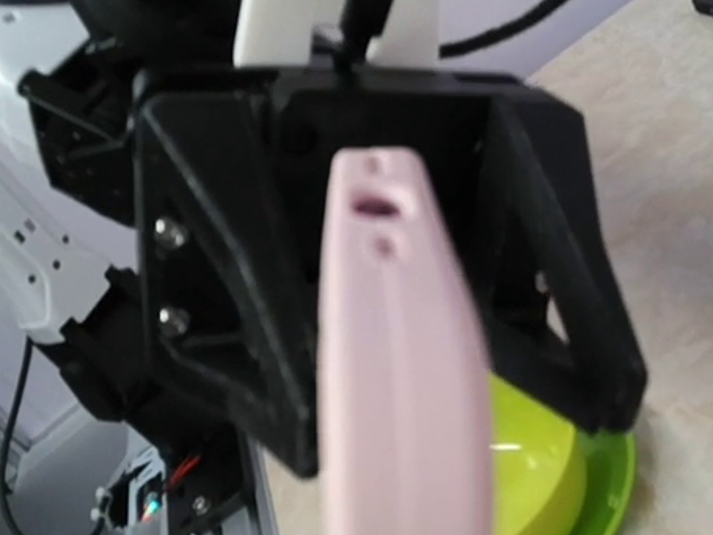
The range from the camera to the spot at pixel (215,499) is 51.3 centimeters.
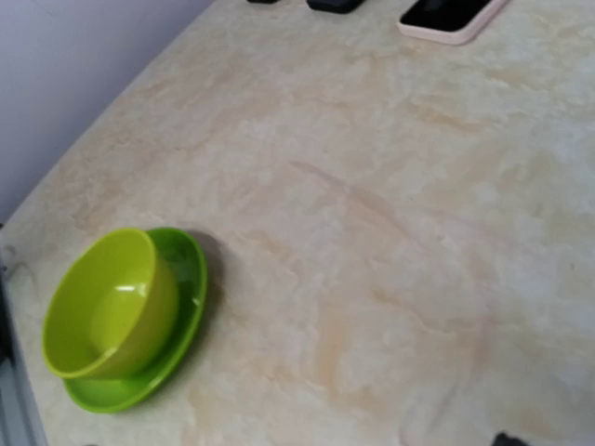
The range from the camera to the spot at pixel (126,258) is 34.8 centimeters.
